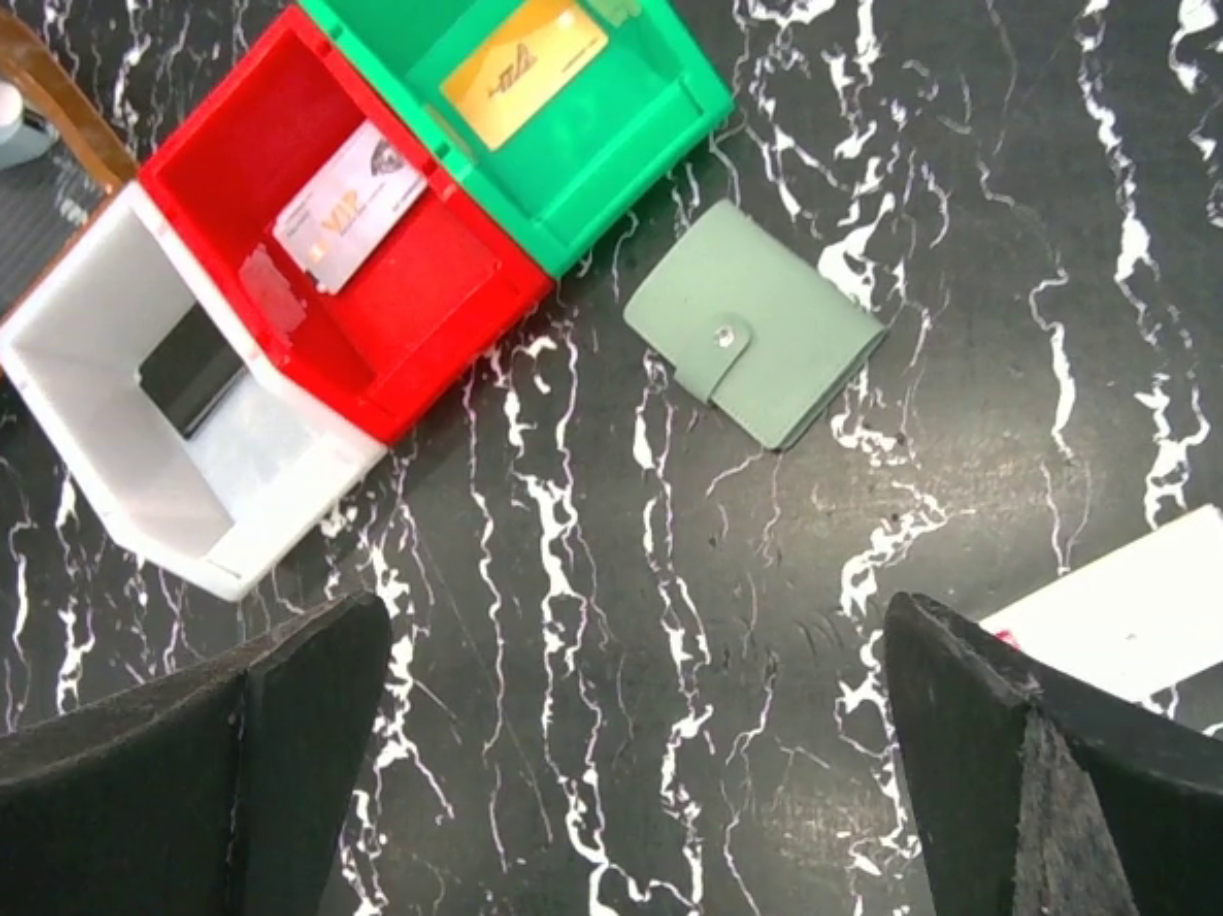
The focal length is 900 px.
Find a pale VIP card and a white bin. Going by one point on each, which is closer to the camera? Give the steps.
Pale VIP card: pixel (1164, 609), depth ≈ 35.1 cm
White bin: pixel (209, 504), depth ≈ 49.8 cm
Compare the depths: 35.1 < 49.8
Closer to the camera: pale VIP card
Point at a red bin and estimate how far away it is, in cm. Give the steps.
Location: (331, 351)
Edge pixels: (207, 100), (461, 374)
Apparent size = sqrt((461 - 207)^2 + (374 - 100)^2) = 374 px
Real size ≈ 18.4 cm
Depth = focal length * real size / apparent size = 900 * 18.4 / 374 = 44.3 cm
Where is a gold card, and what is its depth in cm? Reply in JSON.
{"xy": [531, 71], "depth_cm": 48.0}
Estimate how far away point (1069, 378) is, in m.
0.40
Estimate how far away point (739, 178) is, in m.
0.45
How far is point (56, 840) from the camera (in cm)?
6.8
